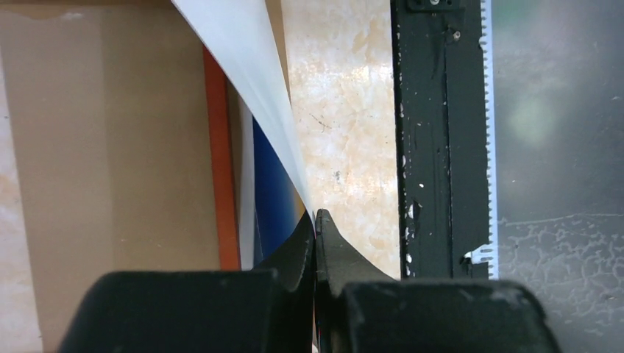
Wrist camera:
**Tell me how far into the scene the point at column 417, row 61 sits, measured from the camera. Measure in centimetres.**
40.3

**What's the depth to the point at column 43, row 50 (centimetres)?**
34.2

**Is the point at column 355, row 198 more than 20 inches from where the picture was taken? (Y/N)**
N

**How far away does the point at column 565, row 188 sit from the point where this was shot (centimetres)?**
43.1

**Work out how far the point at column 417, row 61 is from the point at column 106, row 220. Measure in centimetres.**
41.8

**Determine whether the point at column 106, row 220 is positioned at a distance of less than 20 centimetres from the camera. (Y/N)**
N

